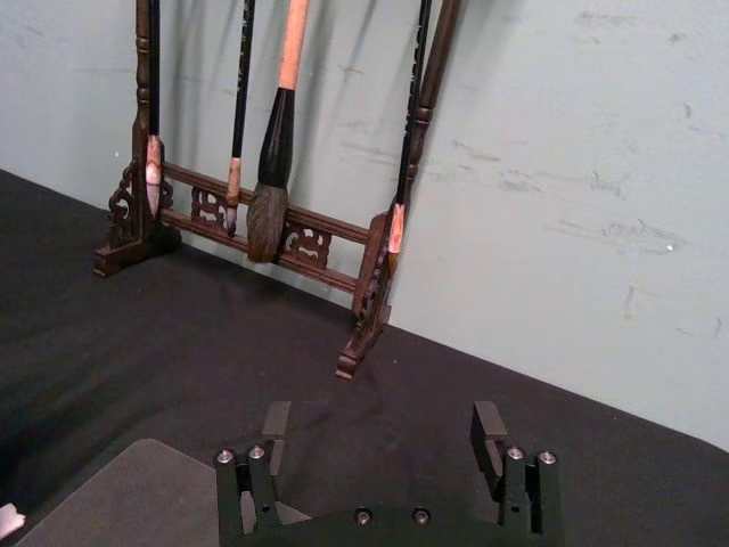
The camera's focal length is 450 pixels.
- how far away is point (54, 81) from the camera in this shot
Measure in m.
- 0.512 metres
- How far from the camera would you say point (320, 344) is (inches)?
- 15.2 inches
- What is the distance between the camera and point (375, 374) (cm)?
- 36.4 centimetres
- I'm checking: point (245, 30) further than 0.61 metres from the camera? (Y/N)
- N
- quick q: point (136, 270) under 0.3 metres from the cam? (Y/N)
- N
